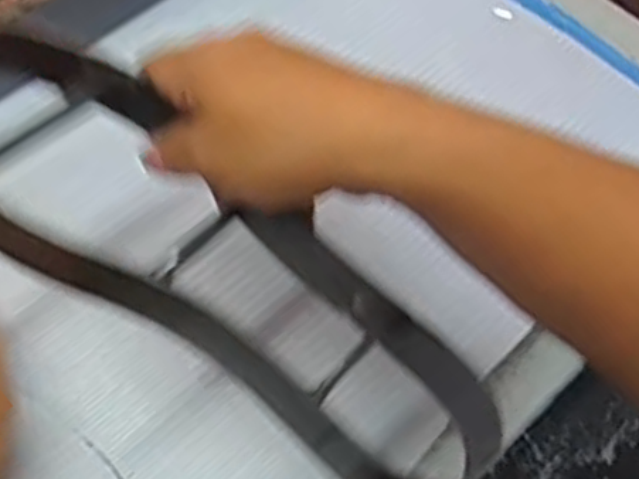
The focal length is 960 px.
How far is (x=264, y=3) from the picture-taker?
601 millimetres

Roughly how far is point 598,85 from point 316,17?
17.7 centimetres

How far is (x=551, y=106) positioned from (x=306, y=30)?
15.9 cm

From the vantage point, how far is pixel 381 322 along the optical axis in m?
0.402

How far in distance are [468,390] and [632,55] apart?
0.318m

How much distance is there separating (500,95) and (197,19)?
0.193 metres

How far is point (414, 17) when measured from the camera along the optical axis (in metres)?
0.610

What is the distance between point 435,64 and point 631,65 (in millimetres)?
119

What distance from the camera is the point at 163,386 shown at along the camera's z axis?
0.446 metres

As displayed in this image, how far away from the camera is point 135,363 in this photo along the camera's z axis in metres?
0.451

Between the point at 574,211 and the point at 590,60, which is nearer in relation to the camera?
the point at 574,211

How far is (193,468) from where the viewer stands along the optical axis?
429mm

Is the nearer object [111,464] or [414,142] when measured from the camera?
[414,142]

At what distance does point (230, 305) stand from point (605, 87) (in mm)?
279

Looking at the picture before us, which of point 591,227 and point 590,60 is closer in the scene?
point 591,227

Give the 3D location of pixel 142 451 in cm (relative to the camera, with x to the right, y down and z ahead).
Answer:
(-7.9, 9.5, 43.1)

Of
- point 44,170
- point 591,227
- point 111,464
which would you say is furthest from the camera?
point 44,170

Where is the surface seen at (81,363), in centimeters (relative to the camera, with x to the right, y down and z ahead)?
(-11.0, 5.7, 44.8)

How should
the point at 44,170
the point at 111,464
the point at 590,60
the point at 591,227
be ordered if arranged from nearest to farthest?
the point at 591,227 < the point at 111,464 < the point at 44,170 < the point at 590,60

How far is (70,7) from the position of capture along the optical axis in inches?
22.79

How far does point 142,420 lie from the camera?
438mm

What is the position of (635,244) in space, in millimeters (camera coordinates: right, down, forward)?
(113, 2, 344)

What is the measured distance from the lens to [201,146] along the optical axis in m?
0.376
